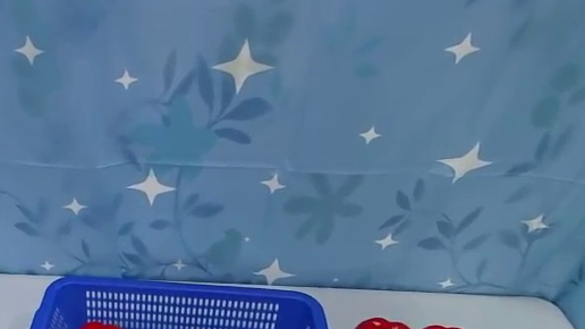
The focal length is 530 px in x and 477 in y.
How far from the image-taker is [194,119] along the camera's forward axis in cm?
64.3

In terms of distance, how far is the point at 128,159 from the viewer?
2.198 ft

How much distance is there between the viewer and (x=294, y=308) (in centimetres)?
68.8

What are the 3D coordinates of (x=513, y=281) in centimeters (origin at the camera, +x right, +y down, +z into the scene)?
(30.5, 19.1, 87.1)

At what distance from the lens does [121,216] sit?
0.722m

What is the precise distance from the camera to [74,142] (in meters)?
0.627

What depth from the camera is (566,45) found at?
2.177 ft

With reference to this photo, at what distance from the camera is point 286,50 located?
0.608m

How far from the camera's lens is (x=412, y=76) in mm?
647

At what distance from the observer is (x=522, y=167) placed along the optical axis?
757 millimetres

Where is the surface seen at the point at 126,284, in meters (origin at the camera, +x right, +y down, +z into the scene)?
(-0.202, 0.165, 0.640)

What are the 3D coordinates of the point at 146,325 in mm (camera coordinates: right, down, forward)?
(-177, 223, 638)
